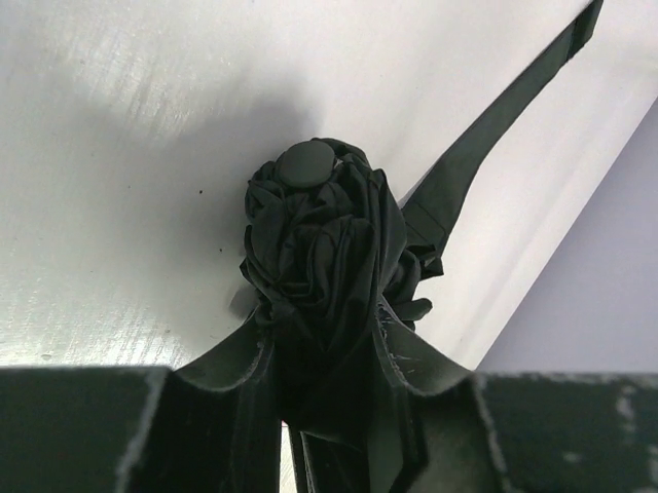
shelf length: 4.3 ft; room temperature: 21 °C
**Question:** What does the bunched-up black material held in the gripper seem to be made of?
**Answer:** Thin woven fabric

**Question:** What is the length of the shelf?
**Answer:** The shelf is 4.3 ft long.

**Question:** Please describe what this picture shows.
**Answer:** A gripper with dark jaws is holding a bunched-up black fabric item, which has a round cap at its end and a loose strap, above a pale surface.

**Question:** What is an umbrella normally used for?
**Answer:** It is normally used to keep rain or sun off a person.

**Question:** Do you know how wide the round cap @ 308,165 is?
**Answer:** roughly 17 mm

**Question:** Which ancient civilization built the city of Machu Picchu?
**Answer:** Machu Picchu was built by the Inca civilization.

